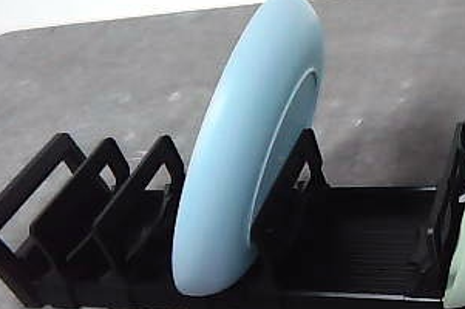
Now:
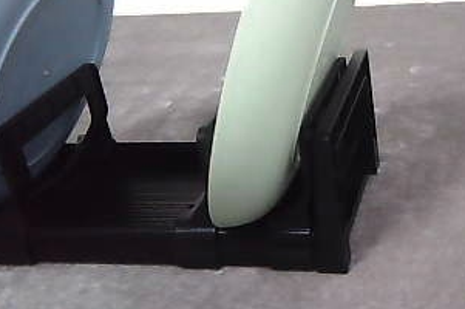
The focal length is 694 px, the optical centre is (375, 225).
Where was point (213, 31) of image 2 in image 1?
[384, 18]
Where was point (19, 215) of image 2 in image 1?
[273, 284]
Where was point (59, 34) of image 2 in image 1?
[290, 128]
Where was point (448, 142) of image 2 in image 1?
out of view
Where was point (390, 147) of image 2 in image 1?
out of view
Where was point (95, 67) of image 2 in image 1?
[311, 130]
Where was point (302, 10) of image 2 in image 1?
out of view
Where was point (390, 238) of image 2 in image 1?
out of view
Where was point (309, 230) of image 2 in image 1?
out of view
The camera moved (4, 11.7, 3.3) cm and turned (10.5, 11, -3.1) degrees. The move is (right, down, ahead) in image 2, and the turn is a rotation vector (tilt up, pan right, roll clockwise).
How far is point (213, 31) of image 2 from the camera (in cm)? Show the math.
Same point in image 1: (384, 18)
Lens distortion: small
Corrected for the turn = (384, 18) rotated by (-10.5, -11, 3.1) degrees = (259, 146)
Shift in y = 146 - 31 = 115 px
Pixels from centre = 146 - 225 = -79 px
Depth = (focal length * move down - pixels from centre * move ahead) / shift = (694 * 11.7 - (-79) * 3.3) / 115 = (8119.8 - (-260.7)) / 115 = 8380.5 / 115 = 72.9 cm
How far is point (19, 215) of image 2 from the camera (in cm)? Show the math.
Same point in image 1: (273, 284)
Lens distortion: small
Corrected for the turn = (273, 284) rotated by (-10.5, -11, 3.1) degrees = (118, 412)
Shift in y = 412 - 215 = 197 px
Pixels from centre = 412 - 225 = 187 px
Depth = (focal length * move down - pixels from centre * move ahead) / shift = (694 * 11.7 - 187 * 3.3) / 197 = (8119.8 - 617.1) / 197 = 7502.7 / 197 = 38.1 cm
